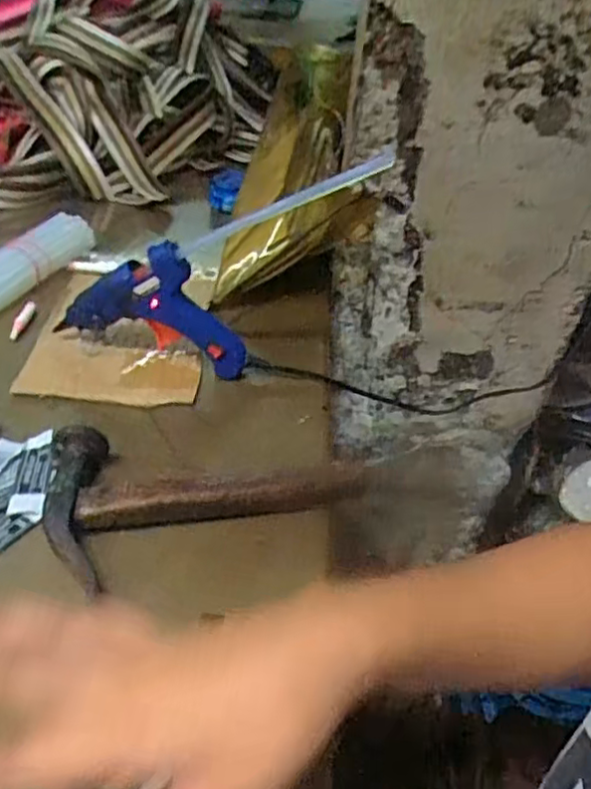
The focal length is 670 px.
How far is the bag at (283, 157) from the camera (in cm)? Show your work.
Edge pixels: (311, 44), (249, 291)
Physical size ≈ 25.4 cm
Apparent size = √((311 − 249)² + (291 − 44)²) = 255 px
Distance = focal length × physical size / apparent size = 670 × 25.4 / 255 = 66.7 cm
